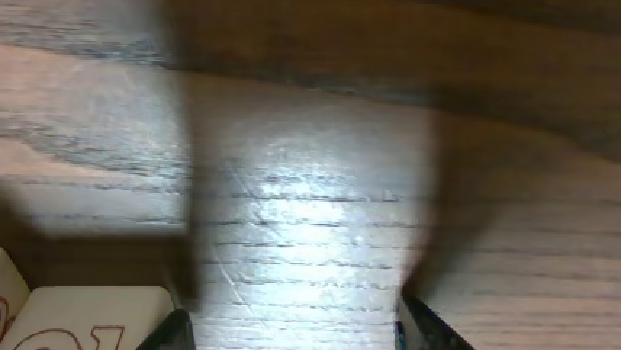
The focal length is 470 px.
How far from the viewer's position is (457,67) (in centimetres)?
6.8

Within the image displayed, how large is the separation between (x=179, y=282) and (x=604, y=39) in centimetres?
8.3

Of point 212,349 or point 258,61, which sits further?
point 212,349

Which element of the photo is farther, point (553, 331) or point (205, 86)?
point (553, 331)

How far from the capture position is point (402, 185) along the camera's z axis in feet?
0.263

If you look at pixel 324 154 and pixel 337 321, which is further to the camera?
pixel 337 321

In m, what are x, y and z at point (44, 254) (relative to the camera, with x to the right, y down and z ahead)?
(-0.053, 0.016, 0.091)

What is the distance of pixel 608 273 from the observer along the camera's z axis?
0.302 ft

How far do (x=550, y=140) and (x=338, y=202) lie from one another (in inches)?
1.37

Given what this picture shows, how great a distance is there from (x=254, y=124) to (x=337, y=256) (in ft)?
0.104

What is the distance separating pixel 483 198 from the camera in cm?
8.2

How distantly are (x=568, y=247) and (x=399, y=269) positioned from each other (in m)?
0.030

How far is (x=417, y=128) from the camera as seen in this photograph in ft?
0.242

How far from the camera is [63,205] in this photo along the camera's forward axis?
8.3cm

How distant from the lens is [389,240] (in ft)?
0.288

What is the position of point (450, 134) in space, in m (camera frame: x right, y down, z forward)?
(0.022, -0.006, 0.074)

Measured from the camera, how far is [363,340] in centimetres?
10.5

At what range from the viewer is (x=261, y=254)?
0.295 ft

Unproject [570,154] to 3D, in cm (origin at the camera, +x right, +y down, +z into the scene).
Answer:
(4.1, -0.3, 7.7)

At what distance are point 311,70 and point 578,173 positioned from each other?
4.7 centimetres
